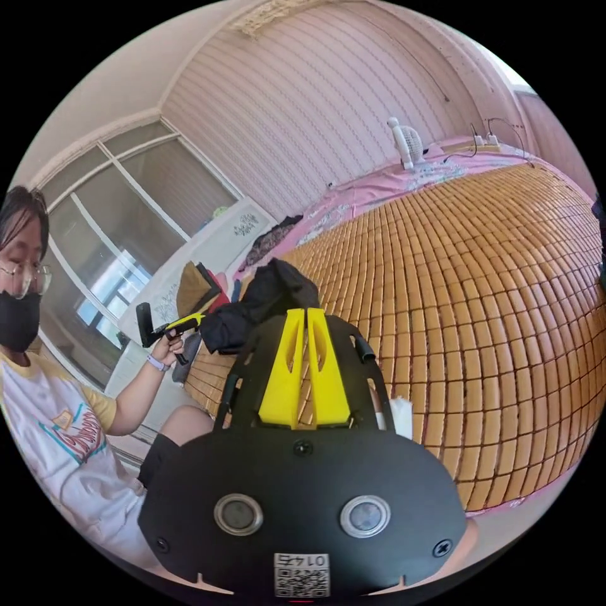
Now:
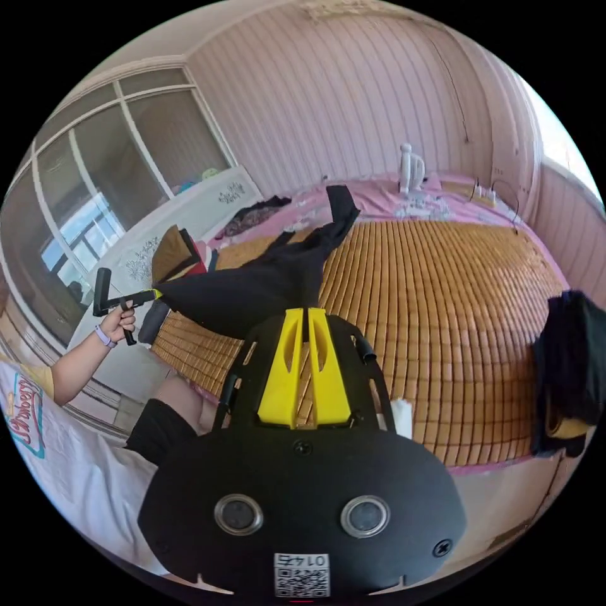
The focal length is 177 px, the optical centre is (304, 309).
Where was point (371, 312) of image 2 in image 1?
[411, 294]
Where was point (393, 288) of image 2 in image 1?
[431, 259]
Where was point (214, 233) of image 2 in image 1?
[237, 267]
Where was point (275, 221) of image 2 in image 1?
[291, 238]
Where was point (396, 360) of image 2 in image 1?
[461, 352]
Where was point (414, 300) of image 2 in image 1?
[462, 264]
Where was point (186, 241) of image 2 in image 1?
[204, 274]
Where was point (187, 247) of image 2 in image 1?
[205, 280]
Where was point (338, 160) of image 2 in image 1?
[337, 163]
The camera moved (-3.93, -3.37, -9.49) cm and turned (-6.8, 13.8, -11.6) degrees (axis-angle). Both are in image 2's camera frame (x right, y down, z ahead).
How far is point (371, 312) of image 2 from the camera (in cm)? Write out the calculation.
Same point in image 1: (411, 294)
Lens distortion: too large to triangulate
Depth ≈ 38.8 cm
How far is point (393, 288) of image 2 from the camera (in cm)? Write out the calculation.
Same point in image 1: (431, 259)
Lens distortion: too large to triangulate
Depth ≈ 41.3 cm
